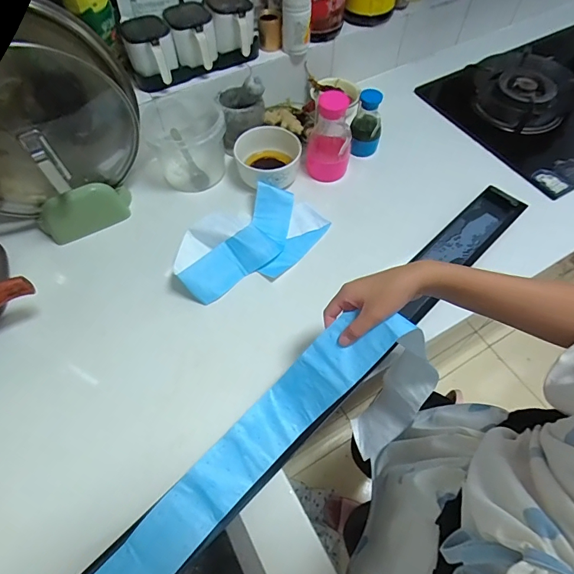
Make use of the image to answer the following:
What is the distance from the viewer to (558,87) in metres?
0.829

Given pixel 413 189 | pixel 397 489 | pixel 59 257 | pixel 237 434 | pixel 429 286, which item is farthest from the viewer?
pixel 413 189

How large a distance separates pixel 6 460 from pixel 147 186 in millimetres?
510

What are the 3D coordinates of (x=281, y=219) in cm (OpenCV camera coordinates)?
(-0.9, -12.1, 69.1)

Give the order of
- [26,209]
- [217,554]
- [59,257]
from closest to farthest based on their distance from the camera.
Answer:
1. [217,554]
2. [26,209]
3. [59,257]

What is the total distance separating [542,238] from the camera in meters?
0.806

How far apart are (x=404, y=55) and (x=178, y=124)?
619 millimetres

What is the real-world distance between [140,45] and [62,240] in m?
0.356

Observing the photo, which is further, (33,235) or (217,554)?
(33,235)

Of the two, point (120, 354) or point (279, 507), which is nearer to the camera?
point (279, 507)

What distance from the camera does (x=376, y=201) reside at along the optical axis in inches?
34.77

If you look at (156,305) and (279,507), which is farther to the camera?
(156,305)

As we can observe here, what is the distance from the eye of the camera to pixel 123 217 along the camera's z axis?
0.702 m

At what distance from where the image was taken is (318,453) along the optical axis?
1.226 meters

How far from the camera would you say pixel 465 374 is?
190.5 centimetres

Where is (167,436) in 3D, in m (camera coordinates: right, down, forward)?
(-0.170, 0.213, 0.547)

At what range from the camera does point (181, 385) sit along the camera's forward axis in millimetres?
581

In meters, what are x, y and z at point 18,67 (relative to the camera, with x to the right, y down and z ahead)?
(-0.396, -0.323, 0.563)

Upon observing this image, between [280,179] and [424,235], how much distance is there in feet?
1.314

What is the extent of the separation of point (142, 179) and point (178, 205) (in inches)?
3.28

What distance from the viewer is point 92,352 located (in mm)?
604

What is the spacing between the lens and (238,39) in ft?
2.271

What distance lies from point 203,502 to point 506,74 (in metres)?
0.989
